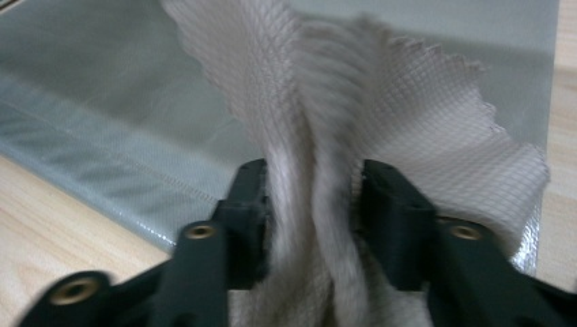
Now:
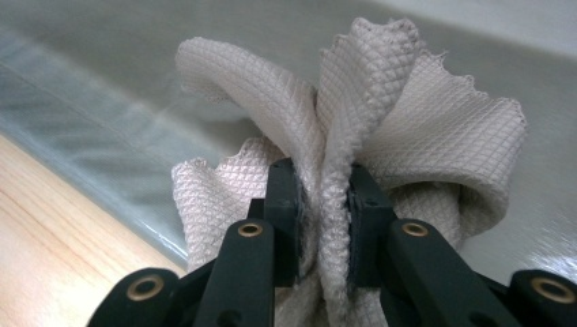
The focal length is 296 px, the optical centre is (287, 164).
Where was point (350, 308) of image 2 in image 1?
moved
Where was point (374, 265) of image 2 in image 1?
on the gripper
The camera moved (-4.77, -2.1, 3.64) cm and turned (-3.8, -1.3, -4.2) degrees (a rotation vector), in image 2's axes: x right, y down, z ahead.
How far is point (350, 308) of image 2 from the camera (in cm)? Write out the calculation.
Same point in image 1: it moved, so can't triangulate
Depth ≈ 8.1 cm
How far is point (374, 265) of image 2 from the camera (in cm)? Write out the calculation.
Same point in image 1: it moves with the camera, so can't triangulate
Depth ≈ 7.7 cm
